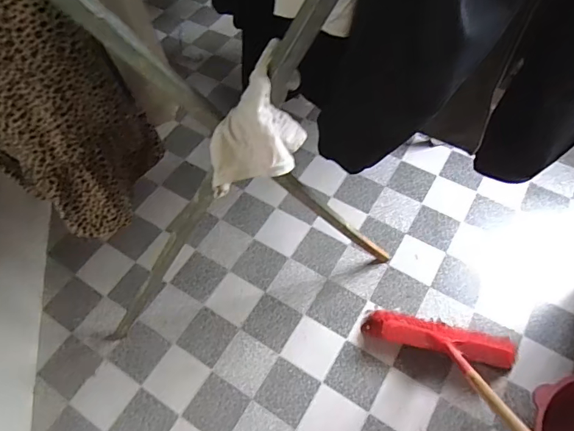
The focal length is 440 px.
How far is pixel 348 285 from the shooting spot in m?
1.384

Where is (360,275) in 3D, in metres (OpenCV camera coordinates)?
(0.228, 0.188, 1.397)

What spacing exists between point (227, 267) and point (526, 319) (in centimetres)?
91.0

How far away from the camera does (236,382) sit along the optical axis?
124.5 centimetres

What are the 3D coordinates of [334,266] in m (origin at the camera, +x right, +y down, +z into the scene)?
(0.150, 0.161, 1.427)

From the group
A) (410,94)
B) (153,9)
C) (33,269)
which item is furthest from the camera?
(153,9)

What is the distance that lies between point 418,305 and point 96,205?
3.234 ft

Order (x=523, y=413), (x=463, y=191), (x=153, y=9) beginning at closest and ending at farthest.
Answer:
1. (x=523, y=413)
2. (x=463, y=191)
3. (x=153, y=9)

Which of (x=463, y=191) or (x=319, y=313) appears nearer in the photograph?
(x=319, y=313)

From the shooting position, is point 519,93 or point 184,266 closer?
point 519,93

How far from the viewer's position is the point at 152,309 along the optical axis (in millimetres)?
1366

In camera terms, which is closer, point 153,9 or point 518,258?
point 518,258

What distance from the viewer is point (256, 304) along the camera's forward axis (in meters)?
1.363

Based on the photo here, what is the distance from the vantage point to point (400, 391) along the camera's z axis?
123.0 cm

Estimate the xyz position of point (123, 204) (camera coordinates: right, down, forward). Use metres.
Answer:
(-0.311, -0.021, 0.833)

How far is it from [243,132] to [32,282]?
1.062 m

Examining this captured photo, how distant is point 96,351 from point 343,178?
0.985 m

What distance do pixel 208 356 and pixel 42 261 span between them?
2.068 feet

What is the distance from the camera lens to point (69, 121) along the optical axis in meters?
0.693

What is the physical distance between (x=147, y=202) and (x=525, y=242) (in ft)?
4.294

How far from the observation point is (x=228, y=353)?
129.0 cm

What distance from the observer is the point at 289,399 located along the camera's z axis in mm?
1221

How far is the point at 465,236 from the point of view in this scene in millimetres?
1486
